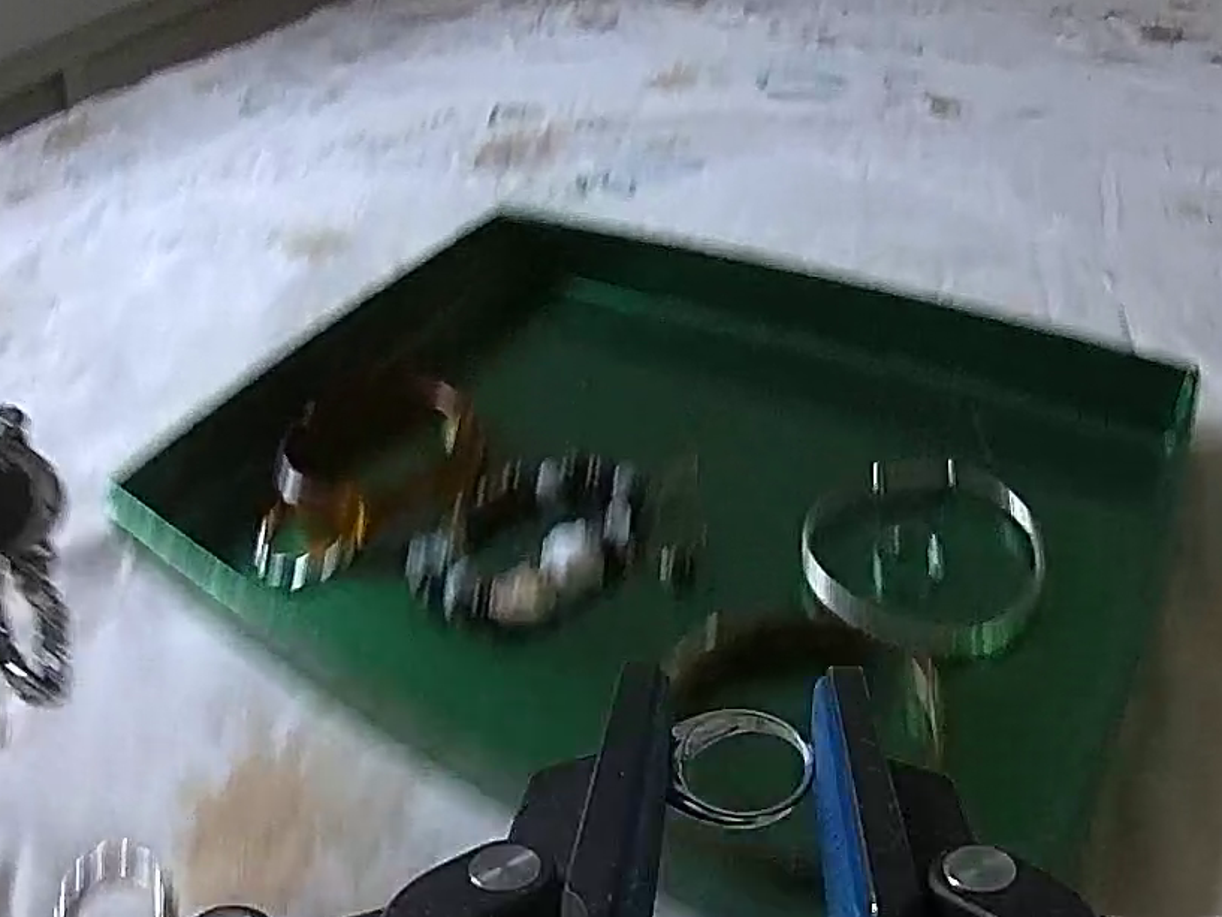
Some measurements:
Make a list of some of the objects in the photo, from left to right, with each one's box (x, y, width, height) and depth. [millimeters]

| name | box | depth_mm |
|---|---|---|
| brown bangle | [254, 374, 232, 217] | 279 |
| beaded bracelet | [405, 452, 240, 179] | 276 |
| brown bangle | [664, 609, 281, 160] | 229 |

